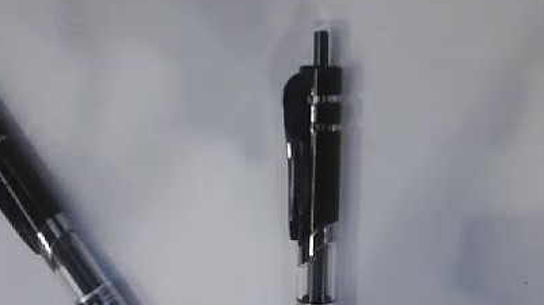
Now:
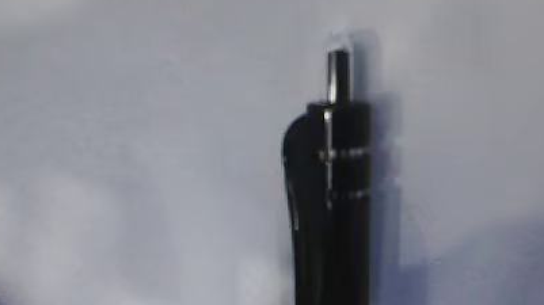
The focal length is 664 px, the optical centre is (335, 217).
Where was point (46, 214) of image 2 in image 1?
[113, 144]
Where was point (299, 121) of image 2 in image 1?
[293, 78]
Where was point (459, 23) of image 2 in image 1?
[400, 16]
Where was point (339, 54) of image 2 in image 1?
[322, 33]
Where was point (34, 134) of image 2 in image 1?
[108, 87]
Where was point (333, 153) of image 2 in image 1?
[316, 98]
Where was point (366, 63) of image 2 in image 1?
[341, 39]
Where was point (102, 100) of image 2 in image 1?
[157, 63]
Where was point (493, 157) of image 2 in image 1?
[423, 106]
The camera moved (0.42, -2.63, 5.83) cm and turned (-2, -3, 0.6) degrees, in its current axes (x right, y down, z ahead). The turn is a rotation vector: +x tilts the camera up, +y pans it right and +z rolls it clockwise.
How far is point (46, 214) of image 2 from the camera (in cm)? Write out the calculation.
Match in image 1: (113, 144)
Lens distortion: small
With the camera's turn undone = (113, 144) rotated by (2, 3, -0.6) degrees = (149, 124)
Parallax in x = 149 - 46 = 103 px
Pixels from centre = 149 - 335 = -186 px
Depth = (focal length * move right - pixels from centre * move ahead) / parallax = (664 * 0.42 - (-186) * 5.83) / 103 = (278.88 - (-1084.38)) / 103 = 1363.26 / 103 = 13.2 cm
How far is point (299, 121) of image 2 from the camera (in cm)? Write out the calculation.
Match in image 1: (293, 78)
Lens distortion: small
With the camera's turn undone = (293, 78) rotated by (2, 3, -0.6) degrees = (326, 54)
Parallax in y = 54 - 121 = -67 px
Pixels from centre = 54 - 217 = -163 px
Depth = (focal length * move down - pixels from centre * move ahead) / parallax = (664 * (-2.63) - (-163) * 5.83) / (-67) = (-1746.32 - (-950.29)) / (-67) = -796.03 / (-67) = 11.9 cm
